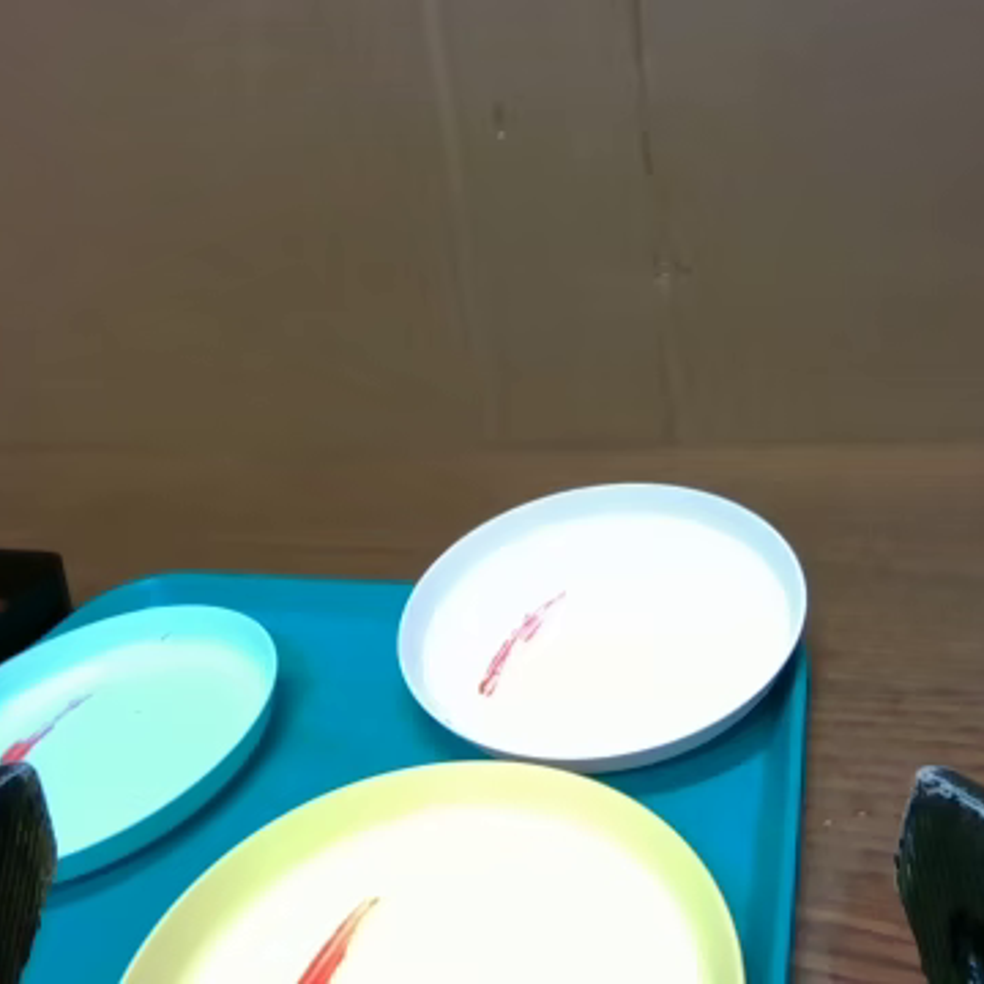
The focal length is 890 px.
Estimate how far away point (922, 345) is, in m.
0.550
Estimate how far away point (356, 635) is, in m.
0.477
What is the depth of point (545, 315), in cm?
64.4
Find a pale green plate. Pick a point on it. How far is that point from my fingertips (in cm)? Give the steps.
Where the fingertips would meet: at (468, 814), depth ≈ 9.5 cm
Pale green plate: at (455, 889), depth ≈ 30.6 cm
Forward = object depth - fingertip depth = 30.6 - 9.5 = 21.1 cm
Right of the fingertips ≈ -0.5 cm
Down from the fingertips ≈ 10.4 cm
Total distance = √(forward² + right² + down²) = √(21.1² + (-0.5)² + 10.4²) = 23.5 cm
